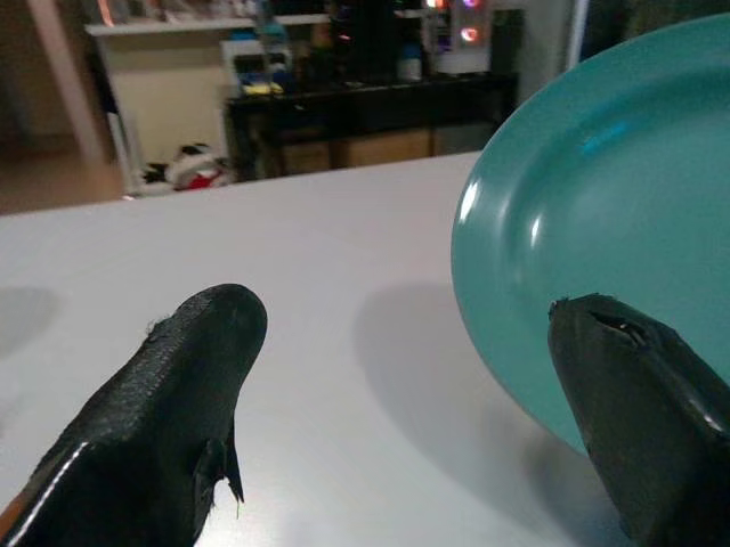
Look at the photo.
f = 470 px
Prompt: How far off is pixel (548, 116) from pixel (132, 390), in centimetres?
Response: 24.1 cm.

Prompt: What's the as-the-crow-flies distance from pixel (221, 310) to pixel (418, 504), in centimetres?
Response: 17.9 cm.

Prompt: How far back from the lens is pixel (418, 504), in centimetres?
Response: 22.3 cm.

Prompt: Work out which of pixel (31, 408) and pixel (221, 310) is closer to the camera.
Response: Pixel (221, 310).

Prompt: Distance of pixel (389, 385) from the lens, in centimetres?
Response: 29.7 cm.

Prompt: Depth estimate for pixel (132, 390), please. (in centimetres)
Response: 6.4 cm.

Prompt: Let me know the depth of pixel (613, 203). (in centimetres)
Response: 22.8 cm.

